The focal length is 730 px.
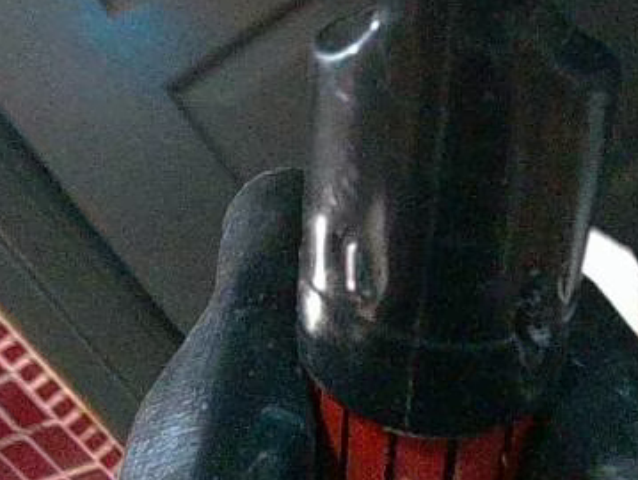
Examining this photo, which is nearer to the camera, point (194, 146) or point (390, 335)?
point (390, 335)

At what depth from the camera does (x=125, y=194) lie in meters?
0.638

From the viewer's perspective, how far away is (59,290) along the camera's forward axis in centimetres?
59.3

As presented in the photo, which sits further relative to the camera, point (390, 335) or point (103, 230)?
point (103, 230)

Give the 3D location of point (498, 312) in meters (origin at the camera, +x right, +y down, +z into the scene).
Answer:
(0.014, 0.005, 0.055)

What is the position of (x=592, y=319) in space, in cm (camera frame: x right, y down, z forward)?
(2.6, 0.7, 6.7)

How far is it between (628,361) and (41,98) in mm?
631

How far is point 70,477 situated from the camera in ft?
1.970

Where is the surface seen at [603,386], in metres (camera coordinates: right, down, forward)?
(0.025, 0.013, 0.062)

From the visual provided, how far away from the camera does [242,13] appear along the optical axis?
653mm

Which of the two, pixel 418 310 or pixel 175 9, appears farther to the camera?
pixel 175 9

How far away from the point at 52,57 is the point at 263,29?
0.610 ft

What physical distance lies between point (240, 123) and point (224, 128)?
0.61 inches

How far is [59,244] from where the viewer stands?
0.608m

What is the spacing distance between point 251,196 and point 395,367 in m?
0.041

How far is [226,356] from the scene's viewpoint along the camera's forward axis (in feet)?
0.211

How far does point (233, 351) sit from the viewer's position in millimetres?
65

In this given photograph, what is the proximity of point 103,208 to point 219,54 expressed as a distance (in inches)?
6.77

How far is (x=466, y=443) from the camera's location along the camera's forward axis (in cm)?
6.1

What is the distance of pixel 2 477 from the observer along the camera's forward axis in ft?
2.089

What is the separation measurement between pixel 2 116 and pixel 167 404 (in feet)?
2.033
